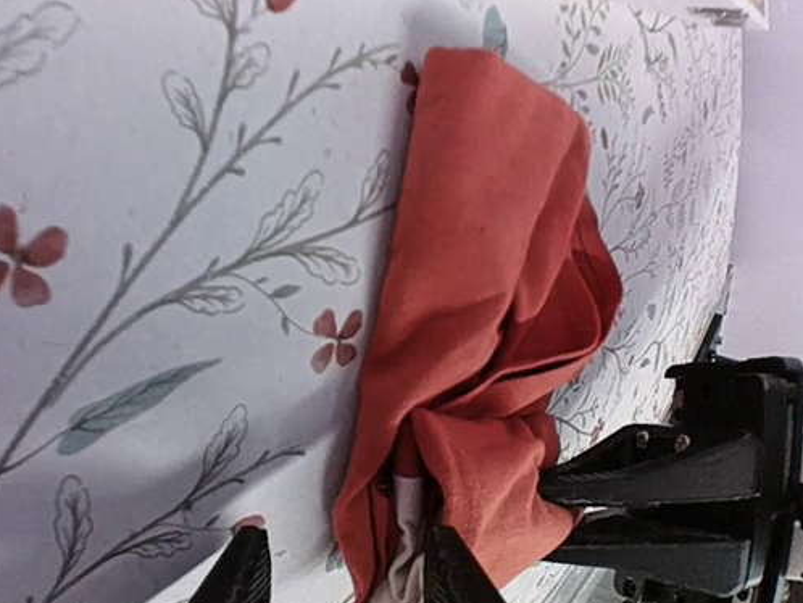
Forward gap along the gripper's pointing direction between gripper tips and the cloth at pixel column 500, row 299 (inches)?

1.4

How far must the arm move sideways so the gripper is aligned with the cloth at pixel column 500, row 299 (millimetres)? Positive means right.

+32

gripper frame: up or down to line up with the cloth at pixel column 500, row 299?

up

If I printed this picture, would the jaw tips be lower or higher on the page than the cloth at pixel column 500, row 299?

lower

